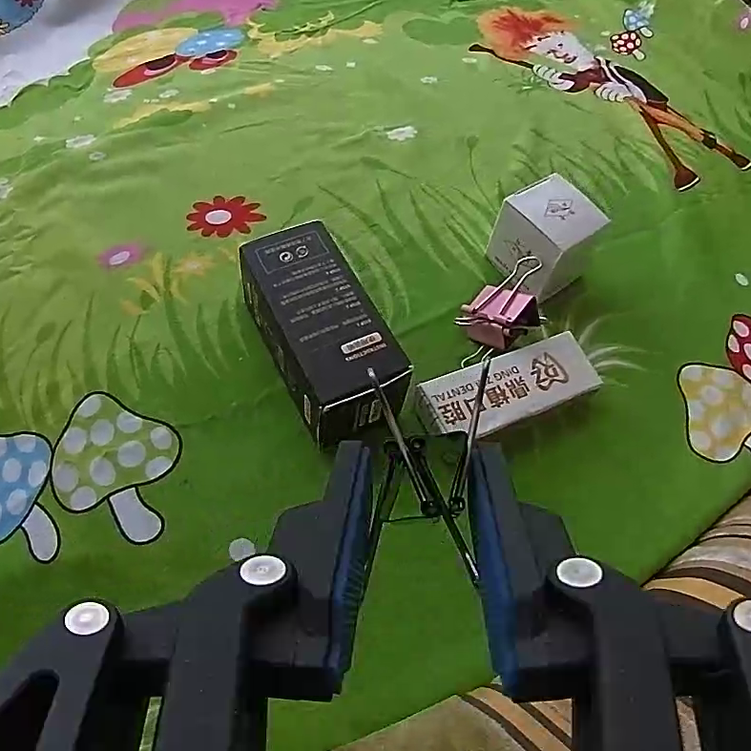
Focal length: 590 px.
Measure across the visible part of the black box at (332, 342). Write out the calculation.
True size ~ 9.0 cm
Edges: (278, 231), (372, 424)
Apparent size = sqrt((372 - 278)**2 + (424 - 231)**2) = 215 px
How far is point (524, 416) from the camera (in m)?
0.24
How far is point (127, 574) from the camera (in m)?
0.18
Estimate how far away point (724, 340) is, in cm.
29.9
